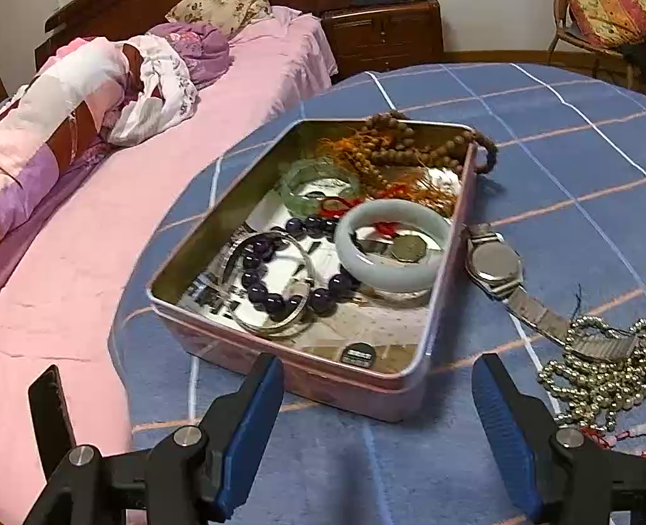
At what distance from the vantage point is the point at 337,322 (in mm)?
215

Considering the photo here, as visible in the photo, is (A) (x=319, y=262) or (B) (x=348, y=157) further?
(B) (x=348, y=157)

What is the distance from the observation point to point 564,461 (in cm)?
6.0

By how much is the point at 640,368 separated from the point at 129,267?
61.1 cm

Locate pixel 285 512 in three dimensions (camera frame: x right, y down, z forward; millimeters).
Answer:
(-20, 109, 144)

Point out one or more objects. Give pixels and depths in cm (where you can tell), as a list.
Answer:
- metal wristwatch [495,265]: 21.2 cm
- patterned cushion [617,5]: 87.5 cm
- thin clear bangle [272,280]

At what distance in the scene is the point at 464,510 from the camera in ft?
0.424

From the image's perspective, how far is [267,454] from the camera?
168 mm

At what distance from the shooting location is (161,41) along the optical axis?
3.376 ft

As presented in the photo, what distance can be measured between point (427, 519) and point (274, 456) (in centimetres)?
7.6

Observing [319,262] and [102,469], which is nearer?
[102,469]

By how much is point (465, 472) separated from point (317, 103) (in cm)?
38.8

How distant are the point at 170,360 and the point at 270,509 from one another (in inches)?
4.38

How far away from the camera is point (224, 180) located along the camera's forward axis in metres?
0.343

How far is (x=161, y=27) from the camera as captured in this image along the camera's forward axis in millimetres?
1134

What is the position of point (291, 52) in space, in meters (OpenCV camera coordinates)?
(-0.129, -0.715, 1.187)

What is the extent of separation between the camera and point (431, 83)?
39.8 cm
